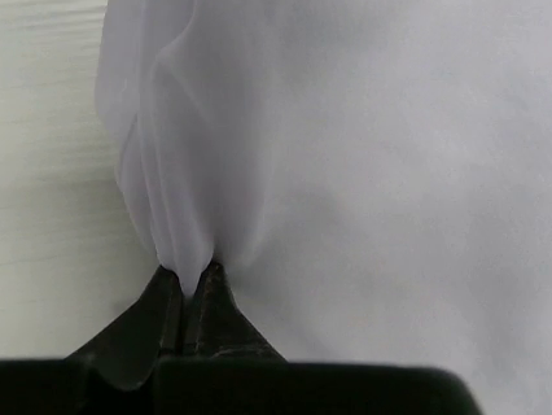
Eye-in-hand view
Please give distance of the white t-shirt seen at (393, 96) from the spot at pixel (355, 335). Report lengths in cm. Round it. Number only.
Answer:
8
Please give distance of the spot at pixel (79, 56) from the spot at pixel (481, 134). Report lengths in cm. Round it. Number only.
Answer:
11
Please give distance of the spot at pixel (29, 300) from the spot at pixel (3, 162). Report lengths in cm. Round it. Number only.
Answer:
5
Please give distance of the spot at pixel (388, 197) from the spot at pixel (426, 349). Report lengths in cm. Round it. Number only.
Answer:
6
